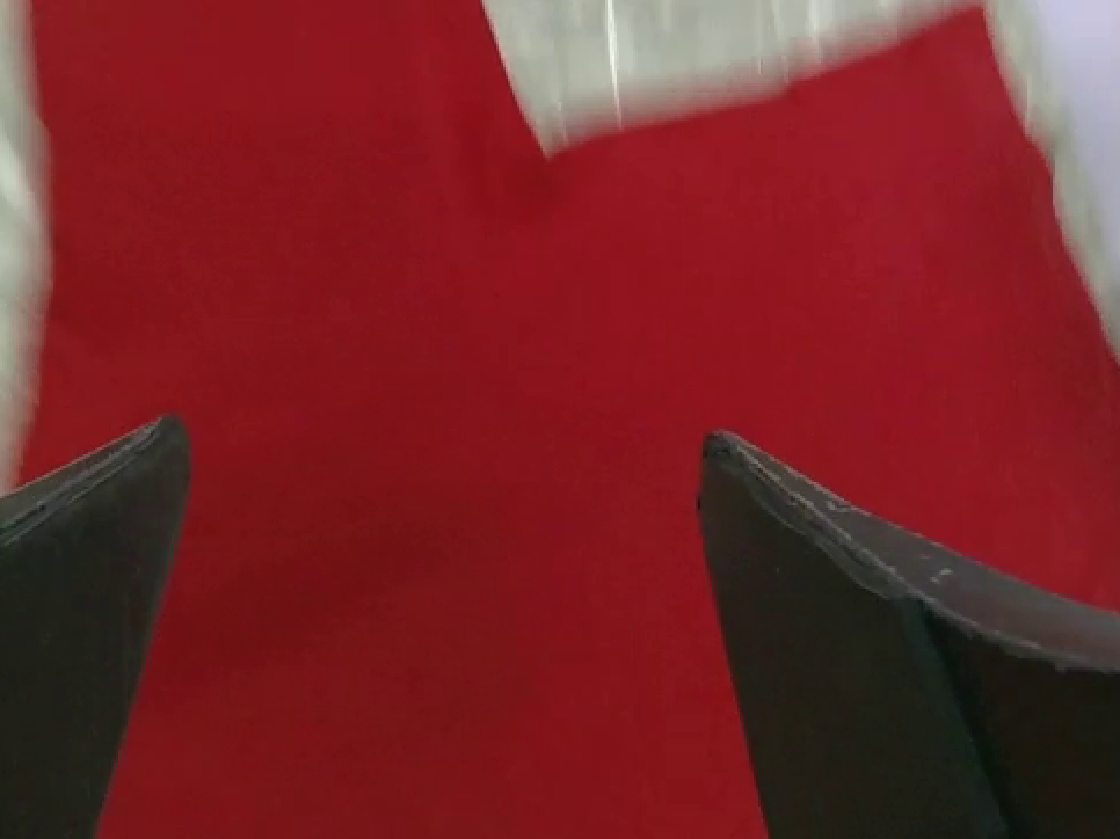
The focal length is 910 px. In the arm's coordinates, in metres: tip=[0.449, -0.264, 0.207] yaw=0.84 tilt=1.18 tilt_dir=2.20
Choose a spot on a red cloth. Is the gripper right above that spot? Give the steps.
Red cloth: at (451, 355)
Going straight down, the gripper lands at: (213, 508)
Gap right in the image ≈ 0.086 m
Gap up in the image ≈ 0.064 m
Image right, in the arm's axes = (cos(yaw), sin(yaw)) = (cos(0.84), sin(0.84)) = (0.667, 0.745)
Image up, in the arm's axes = (-sin(yaw), cos(yaw)) = (-0.745, 0.667)
Move = gap right × image right + gap up × image up = 0.086 × (0.667, 0.745) + 0.064 × (-0.745, 0.667) = (0.010, 0.107) m
Target = tip + move = (0.449, -0.264) + (0.010, 0.107) = (0.459, -0.157) m
Length of the move = √(0.010² + 0.107²) = 0.107 m
Lined up (within 0.02 m)? 0.107 ≥ 0.02, so no
